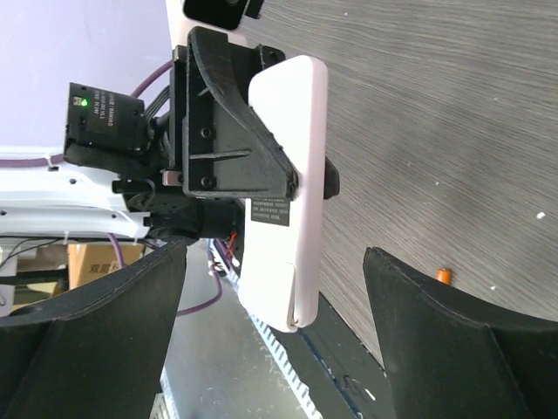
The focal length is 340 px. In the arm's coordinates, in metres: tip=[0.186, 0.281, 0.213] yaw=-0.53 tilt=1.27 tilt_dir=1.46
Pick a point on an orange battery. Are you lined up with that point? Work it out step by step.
Orange battery: pixel (445, 274)
Spot straight below the gripper: (302, 252)
Gap right in the picture ≈ -0.022 m (as if seen from straight overhead; perspective puts the point's pixel right of the landing spot)
Gap up in the picture ≈ -0.010 m
Picture right, in the arm's axes = (cos(yaw), sin(yaw)) = (cos(-0.53), sin(-0.53)) = (0.863, -0.506)
Picture up, in the arm's axes = (-sin(yaw), cos(yaw)) = (0.506, 0.863)
Move = gap right × picture right + gap up × picture up = -0.022 × (0.863, -0.506) + (-0.010) × (0.506, 0.863) = (-0.024, 0.003) m
New position = tip + move = (0.186, 0.281) + (-0.024, 0.003) = (0.162, 0.284) m
Distance to move = √((-0.024)² + 0.003²) = 0.024 m
Lined up (within 0.02 m)? 0.024 ≥ 0.02, so no
